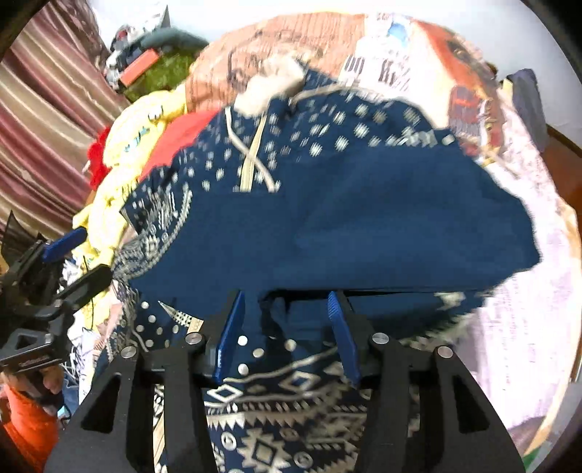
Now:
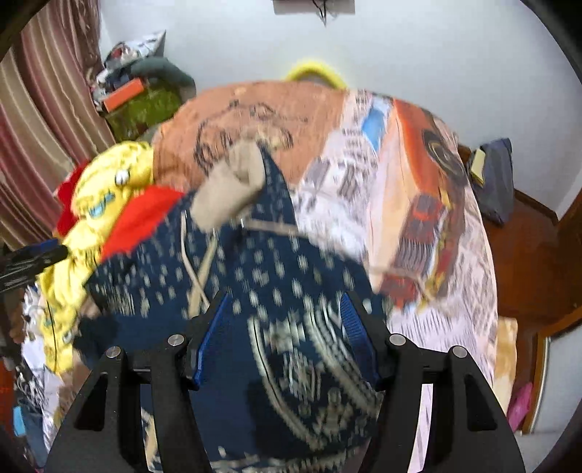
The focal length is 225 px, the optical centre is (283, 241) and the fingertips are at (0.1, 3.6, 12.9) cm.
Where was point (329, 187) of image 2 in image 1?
[368, 75]
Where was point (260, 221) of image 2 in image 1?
[309, 91]
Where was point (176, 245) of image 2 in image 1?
[223, 132]
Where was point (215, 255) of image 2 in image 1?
[266, 126]
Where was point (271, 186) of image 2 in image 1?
[311, 80]
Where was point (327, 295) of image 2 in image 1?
[395, 134]
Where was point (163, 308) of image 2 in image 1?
[209, 193]
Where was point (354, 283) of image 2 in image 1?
[418, 118]
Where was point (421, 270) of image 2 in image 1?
[475, 139]
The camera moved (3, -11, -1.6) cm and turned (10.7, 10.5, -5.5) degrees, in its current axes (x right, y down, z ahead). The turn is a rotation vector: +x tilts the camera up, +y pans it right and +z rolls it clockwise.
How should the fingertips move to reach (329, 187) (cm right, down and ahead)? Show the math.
In image 1: (368, 75)
Lens distortion: too large to triangulate
Depth by eye ≈ 34.7 cm
Right of the camera ≈ 7.3 cm
Down from the camera ≈ -8.5 cm
Offset = (right, down, depth) − fingertips = (7.3, -8.5, 34.7) − (0.1, 3.6, 12.9) = (7.2, -12.1, 21.8) cm
Between the fingers? no
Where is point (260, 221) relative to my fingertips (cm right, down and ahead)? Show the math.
In image 1: (309, 91)
Lens distortion: too large to triangulate
Depth by eye ≈ 28.7 cm
Right of the camera = (x − centre x) × depth / focal length = (260 − 283) × 28.7 / 225 = -2.9 cm
Down from the camera = (y − centre y) × depth / focal length = (221 − 241) × 28.7 / 225 = -2.6 cm
Offset = (right, down, depth) − fingertips = (-2.9, -2.6, 28.7) − (0.1, 3.6, 12.9) = (-3.0, -6.2, 15.8) cm
Between the fingers? no
